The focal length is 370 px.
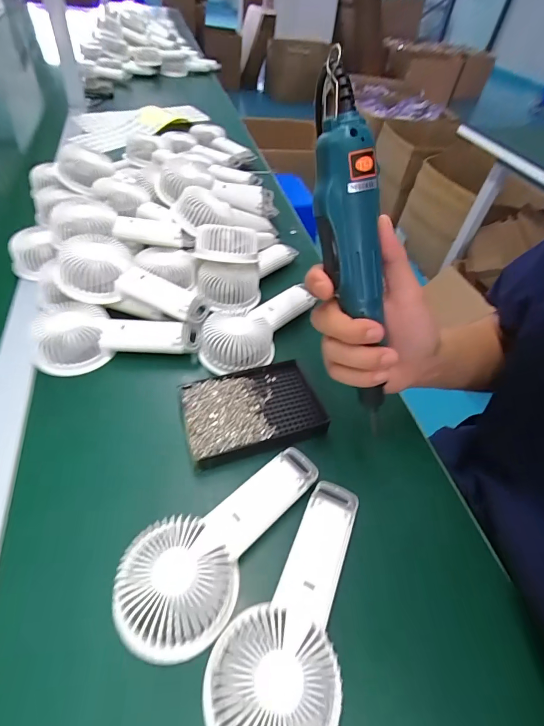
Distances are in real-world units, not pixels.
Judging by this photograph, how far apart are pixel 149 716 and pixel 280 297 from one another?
47.0 centimetres

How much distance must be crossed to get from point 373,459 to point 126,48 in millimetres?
1346

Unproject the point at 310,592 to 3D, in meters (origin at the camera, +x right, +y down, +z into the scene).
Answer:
(0.027, 0.162, 0.263)

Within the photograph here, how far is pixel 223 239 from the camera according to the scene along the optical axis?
48.0 centimetres

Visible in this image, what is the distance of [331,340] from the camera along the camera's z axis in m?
0.276

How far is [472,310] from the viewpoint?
1.426m

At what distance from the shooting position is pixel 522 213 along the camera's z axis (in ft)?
3.862

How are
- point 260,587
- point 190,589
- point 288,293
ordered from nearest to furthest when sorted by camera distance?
1. point 190,589
2. point 260,587
3. point 288,293

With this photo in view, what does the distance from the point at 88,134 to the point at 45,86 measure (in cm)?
148.6

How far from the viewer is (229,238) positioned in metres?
0.480

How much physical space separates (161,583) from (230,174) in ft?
2.236

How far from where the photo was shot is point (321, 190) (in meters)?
0.238

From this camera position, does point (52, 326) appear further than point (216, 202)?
No

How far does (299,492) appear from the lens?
12.65 inches

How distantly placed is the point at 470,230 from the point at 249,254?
43.98 inches

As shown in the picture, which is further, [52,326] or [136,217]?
[136,217]

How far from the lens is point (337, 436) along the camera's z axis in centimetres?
41.0

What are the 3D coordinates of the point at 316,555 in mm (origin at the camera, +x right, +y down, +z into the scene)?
(34, 147, 285)

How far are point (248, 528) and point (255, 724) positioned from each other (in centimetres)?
11.1

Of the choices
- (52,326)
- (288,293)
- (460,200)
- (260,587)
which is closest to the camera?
(260,587)

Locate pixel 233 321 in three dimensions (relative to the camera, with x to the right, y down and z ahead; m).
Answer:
(-0.044, -0.048, 0.434)

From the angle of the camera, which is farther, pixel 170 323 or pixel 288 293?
pixel 288 293

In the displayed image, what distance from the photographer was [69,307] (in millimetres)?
421
